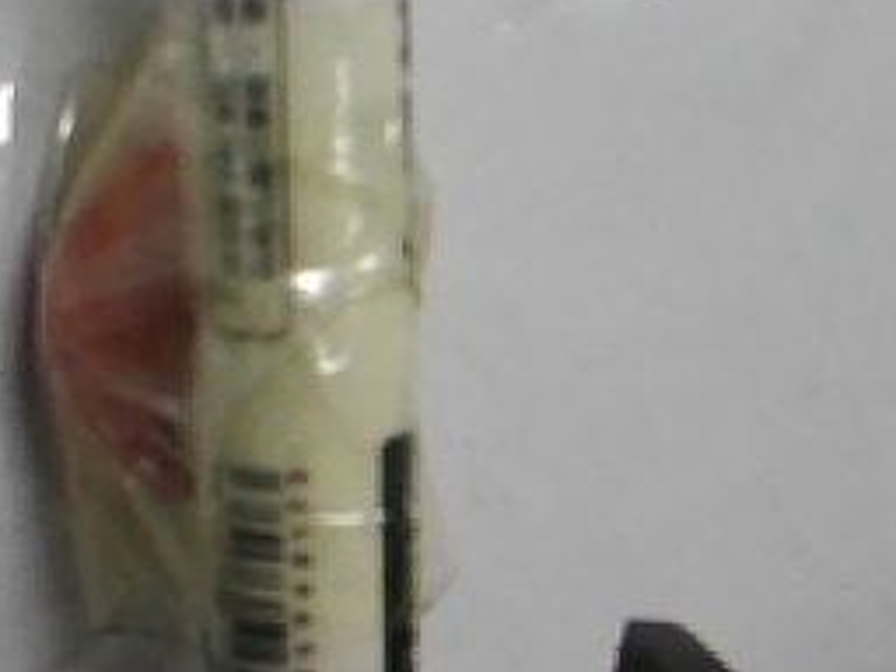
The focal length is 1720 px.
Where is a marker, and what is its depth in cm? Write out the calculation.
Position in the image: (309, 288)
Endpoints: (202, 316), (416, 312)
Size in the image = √((416 - 202)² + (316 - 312)²) = 214 px
True size ≈ 1.5 cm
Depth = focal length · true size / size in the image = 1720 · 1.5 / 214 = 12.1 cm
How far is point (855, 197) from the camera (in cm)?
15.8
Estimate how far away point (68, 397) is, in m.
0.126
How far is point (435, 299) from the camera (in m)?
0.141
